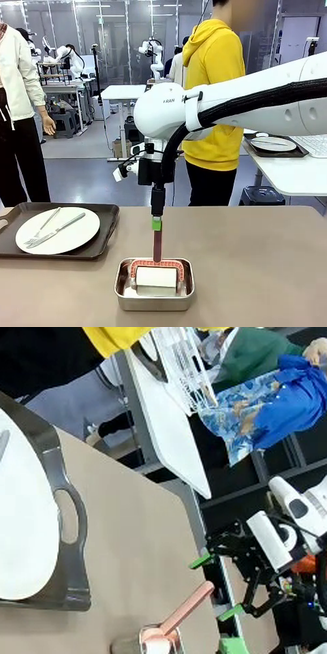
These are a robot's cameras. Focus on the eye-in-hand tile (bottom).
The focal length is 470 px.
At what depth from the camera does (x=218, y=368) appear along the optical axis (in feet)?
8.10

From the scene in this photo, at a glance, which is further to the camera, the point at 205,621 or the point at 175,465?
the point at 175,465

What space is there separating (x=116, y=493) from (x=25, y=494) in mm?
342

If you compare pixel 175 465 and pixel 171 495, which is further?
pixel 175 465

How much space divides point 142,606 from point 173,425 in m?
1.01

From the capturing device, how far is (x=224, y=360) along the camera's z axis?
2472 mm

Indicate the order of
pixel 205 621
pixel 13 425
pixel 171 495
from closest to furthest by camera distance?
1. pixel 13 425
2. pixel 205 621
3. pixel 171 495

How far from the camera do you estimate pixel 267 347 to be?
2.42 metres

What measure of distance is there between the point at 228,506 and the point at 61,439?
158.39 inches

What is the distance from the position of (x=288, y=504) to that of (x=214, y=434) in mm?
1844

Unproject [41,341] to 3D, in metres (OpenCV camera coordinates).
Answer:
(-0.291, -0.370, 1.101)

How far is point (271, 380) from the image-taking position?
2147 millimetres

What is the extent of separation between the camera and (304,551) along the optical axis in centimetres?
65.4

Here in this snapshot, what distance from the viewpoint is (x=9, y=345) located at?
111.3cm

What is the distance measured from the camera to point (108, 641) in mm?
674

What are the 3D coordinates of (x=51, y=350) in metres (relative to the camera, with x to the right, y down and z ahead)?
(-0.267, -0.348, 1.113)

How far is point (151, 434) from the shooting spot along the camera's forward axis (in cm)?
147.5

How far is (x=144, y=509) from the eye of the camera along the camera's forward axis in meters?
1.02

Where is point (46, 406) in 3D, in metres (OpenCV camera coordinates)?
(-0.696, -0.519, 2.769)

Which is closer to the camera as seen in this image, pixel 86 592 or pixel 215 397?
pixel 86 592

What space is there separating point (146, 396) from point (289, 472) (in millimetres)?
3151

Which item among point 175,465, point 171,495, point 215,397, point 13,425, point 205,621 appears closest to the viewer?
point 13,425

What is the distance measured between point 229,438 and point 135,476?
4.553 ft
